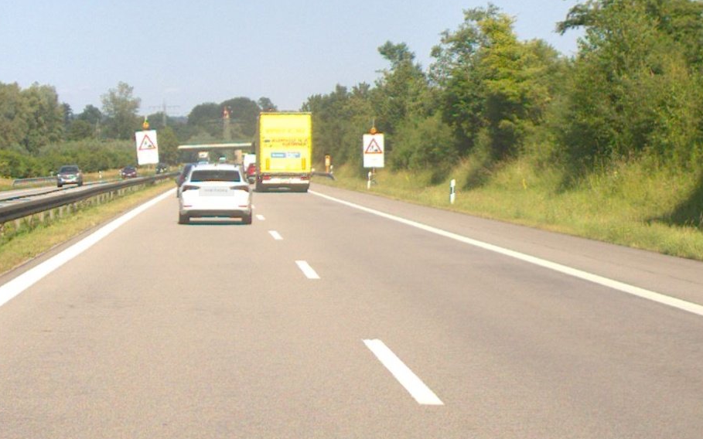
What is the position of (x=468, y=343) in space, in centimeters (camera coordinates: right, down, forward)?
(96, 101, 2174)

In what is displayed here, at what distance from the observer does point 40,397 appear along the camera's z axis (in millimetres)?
16544

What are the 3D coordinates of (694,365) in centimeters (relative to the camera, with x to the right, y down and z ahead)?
(250, 106, 1952)

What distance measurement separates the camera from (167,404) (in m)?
16.2

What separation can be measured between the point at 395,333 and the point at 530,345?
175 centimetres

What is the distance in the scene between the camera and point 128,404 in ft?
53.2

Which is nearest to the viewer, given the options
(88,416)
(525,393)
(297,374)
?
(88,416)

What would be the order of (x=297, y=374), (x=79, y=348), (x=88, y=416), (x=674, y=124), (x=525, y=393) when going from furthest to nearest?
(x=674, y=124) > (x=79, y=348) > (x=297, y=374) > (x=525, y=393) > (x=88, y=416)

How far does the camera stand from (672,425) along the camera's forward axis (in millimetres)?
15255

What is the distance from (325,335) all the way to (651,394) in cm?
560

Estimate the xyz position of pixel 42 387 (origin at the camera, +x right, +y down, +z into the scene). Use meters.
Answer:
(-2.00, 1.08, 17.06)

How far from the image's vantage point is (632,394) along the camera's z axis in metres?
17.2

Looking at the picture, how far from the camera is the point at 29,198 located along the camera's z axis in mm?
51016

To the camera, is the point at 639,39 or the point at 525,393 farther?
the point at 639,39

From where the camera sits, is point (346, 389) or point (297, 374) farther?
point (297, 374)

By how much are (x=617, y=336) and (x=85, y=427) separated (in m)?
9.01

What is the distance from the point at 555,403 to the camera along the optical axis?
54.2 ft

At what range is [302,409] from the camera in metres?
16.0

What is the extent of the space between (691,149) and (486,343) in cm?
5135

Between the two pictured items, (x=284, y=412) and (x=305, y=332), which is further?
(x=305, y=332)

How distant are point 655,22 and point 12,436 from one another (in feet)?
217

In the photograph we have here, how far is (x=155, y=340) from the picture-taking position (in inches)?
859

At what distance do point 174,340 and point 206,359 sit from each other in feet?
6.66
